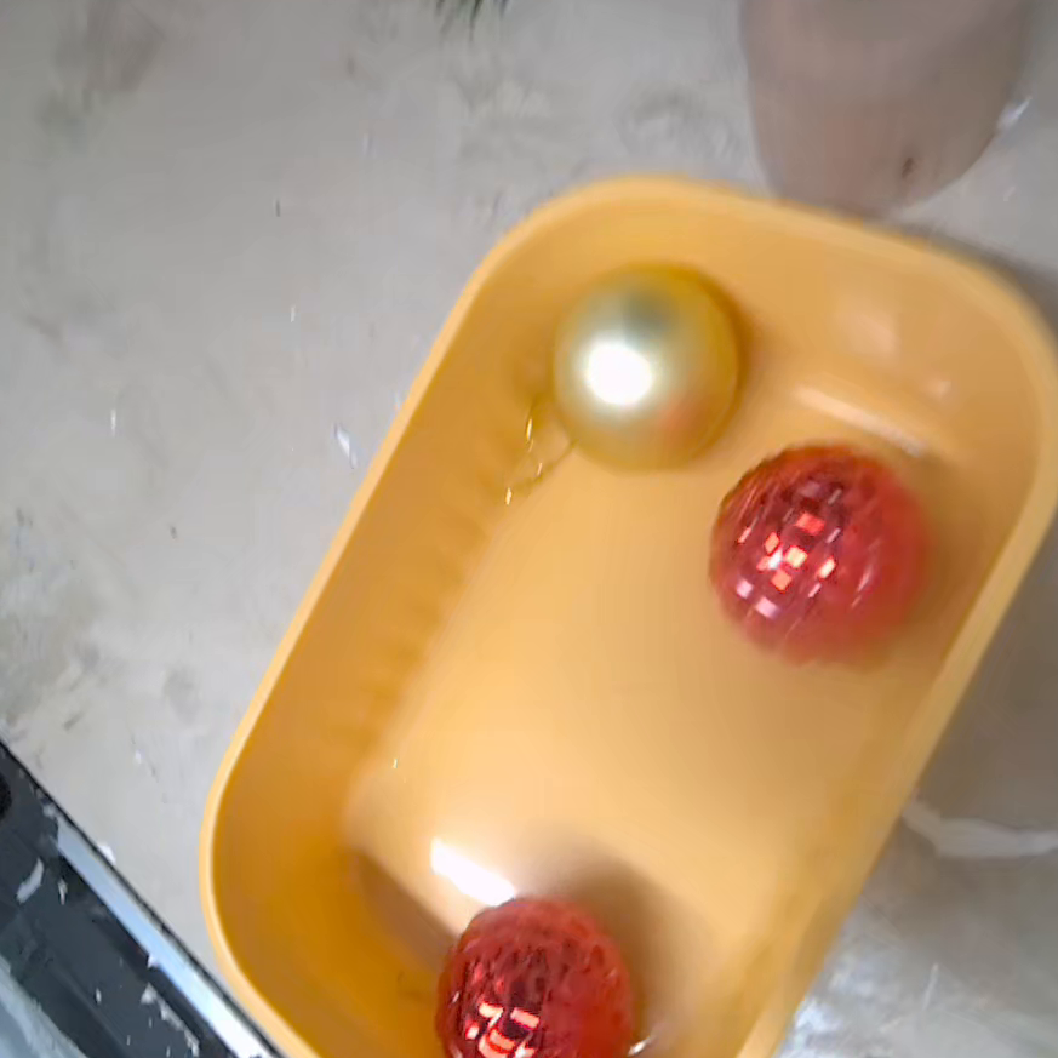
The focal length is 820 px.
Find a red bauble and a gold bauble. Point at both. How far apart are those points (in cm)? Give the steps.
Red bauble: at (533, 1018), depth ≈ 21.1 cm
Gold bauble: at (647, 346), depth ≈ 23.4 cm
Offset in the image plane ≈ 17.4 cm
Depth offset = 23.4 - 21.1 = 2.3 cm
Total distance = √(offset in the image plane² + depth offset²) = √(17.4² + 2.3²) = 17.6 cm
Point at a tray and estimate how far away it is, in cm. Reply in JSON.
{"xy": [518, 720], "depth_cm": 27.6}
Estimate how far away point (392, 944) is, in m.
0.277
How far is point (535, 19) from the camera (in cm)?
33.4
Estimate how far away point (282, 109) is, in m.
0.380
